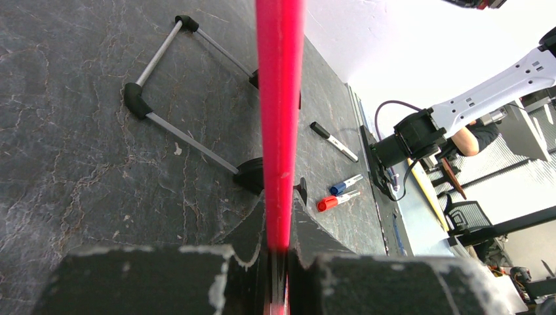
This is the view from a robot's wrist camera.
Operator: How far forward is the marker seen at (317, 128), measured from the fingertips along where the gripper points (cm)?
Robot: 23.6 cm.
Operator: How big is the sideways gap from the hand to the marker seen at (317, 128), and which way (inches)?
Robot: Right by 2.3 in.
